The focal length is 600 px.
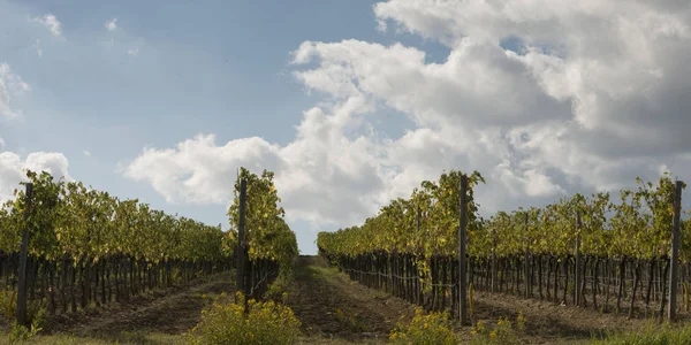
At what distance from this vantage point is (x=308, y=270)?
232 feet

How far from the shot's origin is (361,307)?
91.6ft

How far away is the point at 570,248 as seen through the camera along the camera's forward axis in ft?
92.6

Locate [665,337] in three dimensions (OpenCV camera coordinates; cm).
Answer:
(665, 344, 1248)

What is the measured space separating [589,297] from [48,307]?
25005 millimetres

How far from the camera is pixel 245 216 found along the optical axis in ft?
65.5

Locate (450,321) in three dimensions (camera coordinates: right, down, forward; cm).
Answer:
(343, 486, 1955)

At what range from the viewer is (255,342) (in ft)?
38.1

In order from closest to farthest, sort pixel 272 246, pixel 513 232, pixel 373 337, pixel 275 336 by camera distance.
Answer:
pixel 275 336 → pixel 373 337 → pixel 272 246 → pixel 513 232

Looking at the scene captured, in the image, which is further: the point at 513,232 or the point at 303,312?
the point at 513,232

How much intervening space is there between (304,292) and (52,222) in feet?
64.8

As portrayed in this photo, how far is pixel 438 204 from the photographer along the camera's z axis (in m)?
20.8

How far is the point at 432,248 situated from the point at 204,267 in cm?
4175

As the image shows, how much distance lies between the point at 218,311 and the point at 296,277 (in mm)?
44136

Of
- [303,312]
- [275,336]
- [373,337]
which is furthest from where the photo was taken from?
[303,312]

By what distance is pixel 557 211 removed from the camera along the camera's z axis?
28.1m

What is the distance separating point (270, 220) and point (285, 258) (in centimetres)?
1725

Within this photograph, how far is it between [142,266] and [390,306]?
18.3m

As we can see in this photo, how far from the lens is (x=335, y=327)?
796 inches

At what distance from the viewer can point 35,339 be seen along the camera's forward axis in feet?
49.9

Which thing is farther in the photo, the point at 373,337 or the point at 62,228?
the point at 62,228

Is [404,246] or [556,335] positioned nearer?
[556,335]

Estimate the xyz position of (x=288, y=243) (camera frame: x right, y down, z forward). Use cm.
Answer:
(-426, 530, 4484)
